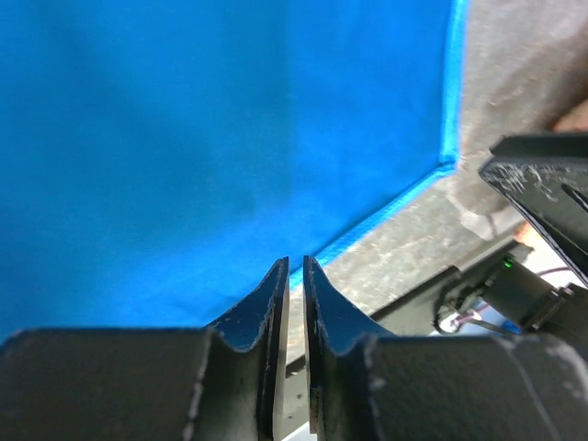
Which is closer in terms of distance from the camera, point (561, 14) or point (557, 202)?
point (557, 202)

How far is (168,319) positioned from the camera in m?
0.172

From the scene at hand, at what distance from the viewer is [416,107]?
189mm

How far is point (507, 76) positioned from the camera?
0.745 feet

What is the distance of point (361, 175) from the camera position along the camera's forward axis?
7.68 inches

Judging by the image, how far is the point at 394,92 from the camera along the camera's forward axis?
17.4 cm

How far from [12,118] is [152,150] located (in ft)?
0.123

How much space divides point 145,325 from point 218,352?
0.144 meters

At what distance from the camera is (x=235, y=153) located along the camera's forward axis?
14.1 centimetres

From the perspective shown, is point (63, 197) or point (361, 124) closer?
point (63, 197)

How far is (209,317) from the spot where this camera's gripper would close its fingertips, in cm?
6.8

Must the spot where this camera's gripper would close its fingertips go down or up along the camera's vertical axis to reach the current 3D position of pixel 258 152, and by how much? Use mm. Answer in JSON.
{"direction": "up", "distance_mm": 47}

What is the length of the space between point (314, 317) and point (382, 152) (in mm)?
124

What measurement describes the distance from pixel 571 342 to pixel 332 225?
0.305m

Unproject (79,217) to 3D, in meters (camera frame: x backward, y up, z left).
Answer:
(-0.118, 0.002, 0.073)

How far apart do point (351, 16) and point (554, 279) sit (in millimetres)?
423

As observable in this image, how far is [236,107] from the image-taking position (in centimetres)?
13.0

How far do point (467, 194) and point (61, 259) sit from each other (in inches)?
11.01

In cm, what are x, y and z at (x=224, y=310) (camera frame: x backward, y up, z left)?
(-19.2, -4.7, 4.0)

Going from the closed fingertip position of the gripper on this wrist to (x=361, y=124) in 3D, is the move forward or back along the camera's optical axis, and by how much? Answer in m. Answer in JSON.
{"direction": "forward", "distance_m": 0.024}

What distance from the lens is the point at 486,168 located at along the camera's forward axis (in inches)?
7.29

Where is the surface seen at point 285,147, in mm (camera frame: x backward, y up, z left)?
(-154, 32, 6)

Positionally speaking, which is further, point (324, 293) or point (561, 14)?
point (561, 14)

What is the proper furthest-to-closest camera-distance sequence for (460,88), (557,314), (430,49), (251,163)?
1. (557,314)
2. (460,88)
3. (430,49)
4. (251,163)

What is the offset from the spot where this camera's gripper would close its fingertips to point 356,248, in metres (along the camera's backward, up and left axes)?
(-0.092, 0.001, -0.040)

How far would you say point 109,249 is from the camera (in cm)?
13.2

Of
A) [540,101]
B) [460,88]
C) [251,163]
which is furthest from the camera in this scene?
[540,101]
